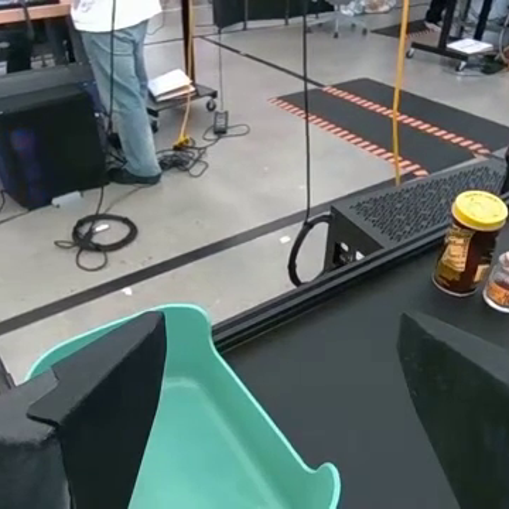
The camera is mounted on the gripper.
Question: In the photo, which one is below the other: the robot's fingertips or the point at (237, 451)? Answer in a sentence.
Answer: The point at (237, 451) appears below the robot's fingertips in the photo.

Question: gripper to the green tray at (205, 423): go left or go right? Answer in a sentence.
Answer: I'm going with left.

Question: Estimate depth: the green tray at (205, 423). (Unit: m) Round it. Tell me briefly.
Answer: About 0.38 meters from the camera.

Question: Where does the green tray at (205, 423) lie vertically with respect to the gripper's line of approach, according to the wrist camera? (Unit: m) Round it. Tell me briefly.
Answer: Estimate: 0.20 meters down.

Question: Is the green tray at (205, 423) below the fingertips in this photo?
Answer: Yes.

